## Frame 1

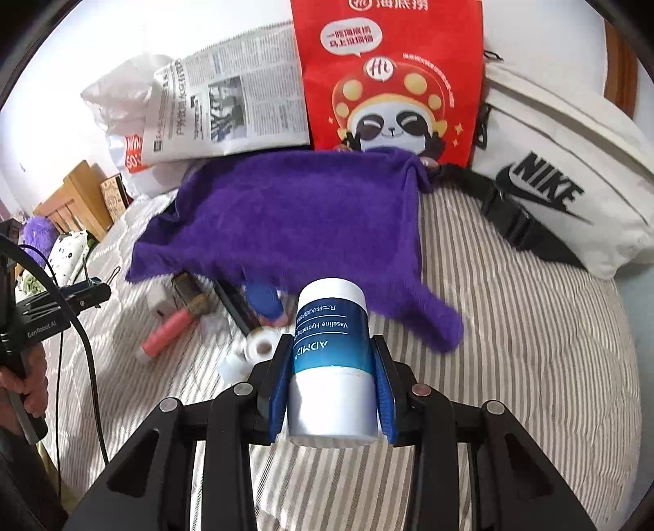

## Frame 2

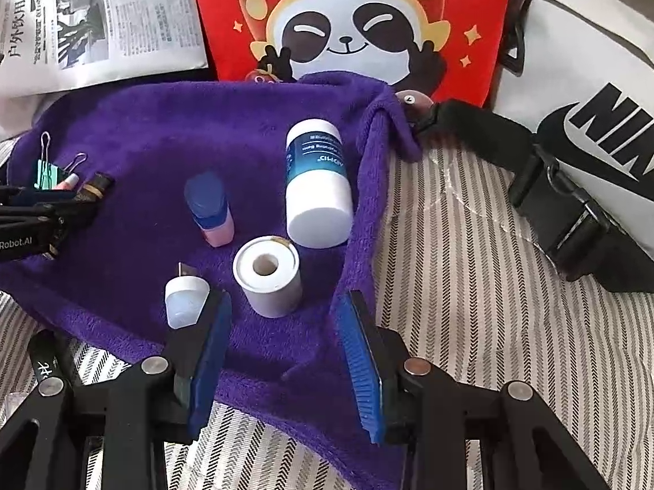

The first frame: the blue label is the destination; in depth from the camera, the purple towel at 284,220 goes closer
